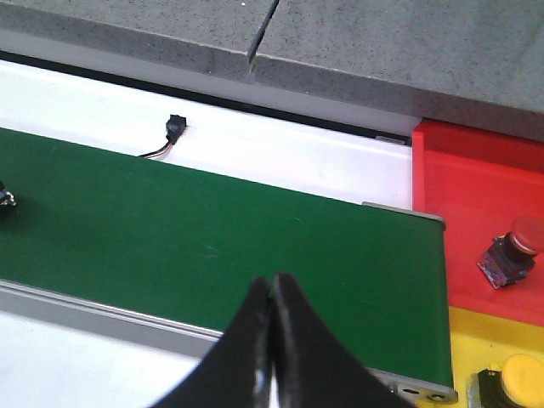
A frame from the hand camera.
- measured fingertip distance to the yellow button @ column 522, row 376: 273 mm
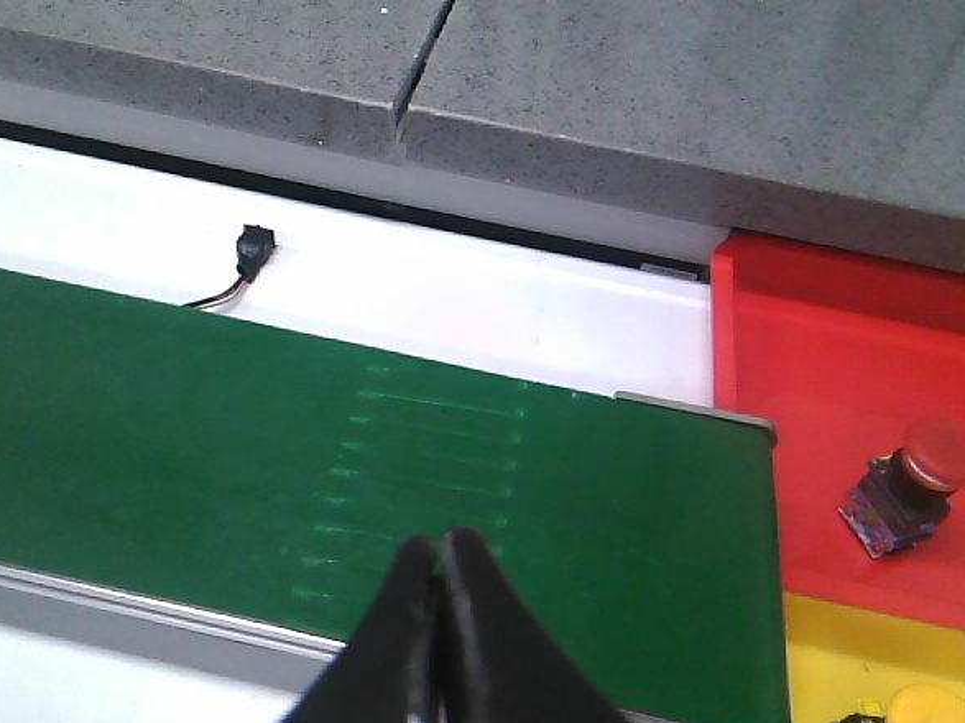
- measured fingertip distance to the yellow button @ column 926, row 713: 278 mm
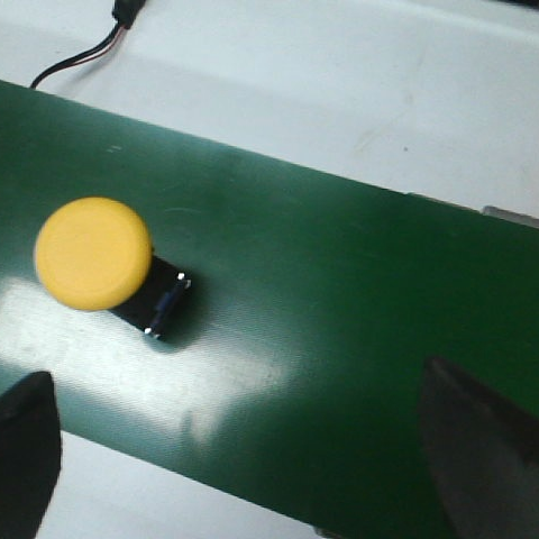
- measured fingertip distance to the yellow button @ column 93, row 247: 79 mm
